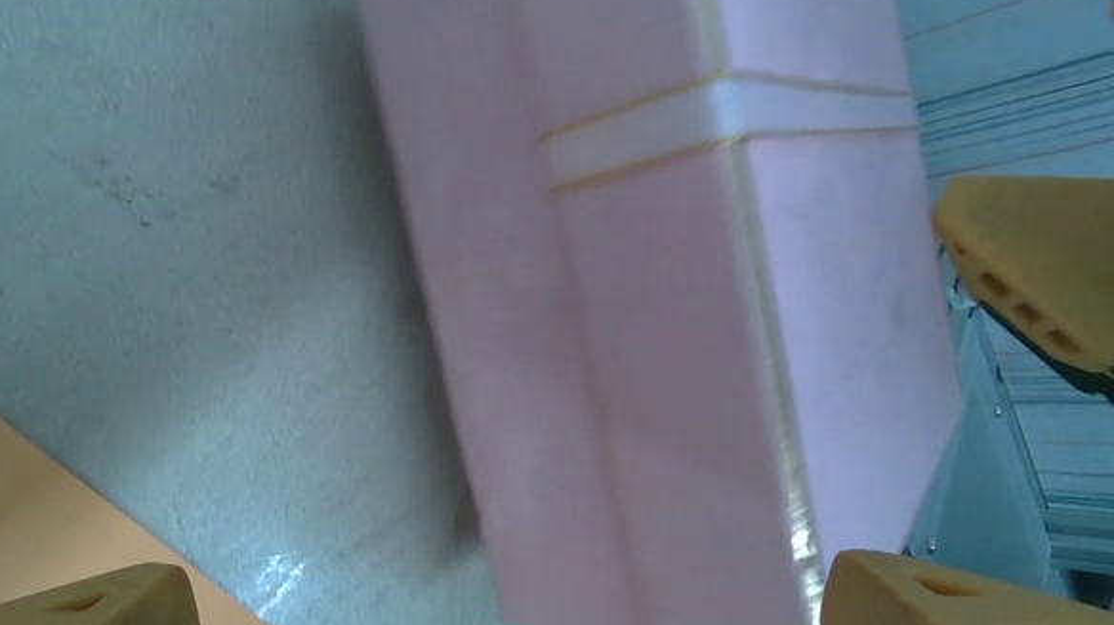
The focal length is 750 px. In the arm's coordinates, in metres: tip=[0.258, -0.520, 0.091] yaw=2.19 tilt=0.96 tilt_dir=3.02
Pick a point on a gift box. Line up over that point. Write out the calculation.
Gift box: pixel (641, 65)
Where the gripper would land: (255, 542)
Error right in the image ≈ 0.016 m
Error up in the image ≈ 0.074 m
Image right, in the arm's axes = (cos(yaw), sin(yaw)) = (cos(2.19), sin(2.19)) = (-0.580, 0.814)
Image up, in the arm's axes = (-sin(yaw), cos(yaw)) = (-0.814, -0.580)
Move = error right × image right + error up × image up = 0.016 × (-0.580, 0.814) + 0.074 × (-0.814, -0.580) = (-0.070, -0.030) m
New position = tip + move = (0.258, -0.520) + (-0.070, -0.030) = (0.188, -0.550) m
Length of the move = √((-0.070)² + (-0.030)²) = 0.076 m
Already lined up (within 0.02 m)? 0.076 ≥ 0.02, so no
